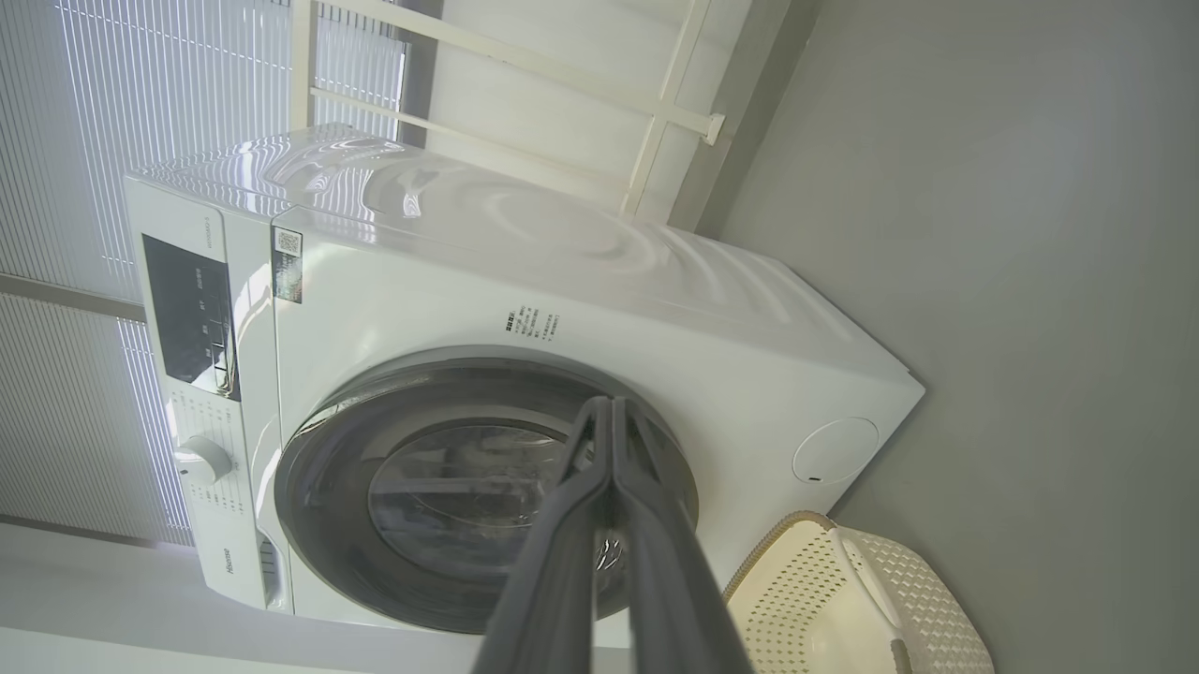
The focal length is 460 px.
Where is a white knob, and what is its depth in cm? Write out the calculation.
Pixel: (201, 460)
Edges: (186, 441), (215, 480)
Span in the image = √((215 - 186)² + (480 - 441)²) = 49 px
Actual span ≈ 5.3 cm
Depth = focal length · actual span / span in the image = 460 · 5.3 / 49 = 49.8 cm
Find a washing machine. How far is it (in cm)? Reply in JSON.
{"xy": [401, 302], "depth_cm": 42.4}
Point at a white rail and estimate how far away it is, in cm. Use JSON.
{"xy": [651, 104], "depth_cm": 119.3}
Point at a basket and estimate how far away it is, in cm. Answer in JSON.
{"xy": [843, 607], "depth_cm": 59.5}
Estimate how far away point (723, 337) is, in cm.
47.7
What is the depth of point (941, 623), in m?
0.424
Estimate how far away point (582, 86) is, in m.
1.172
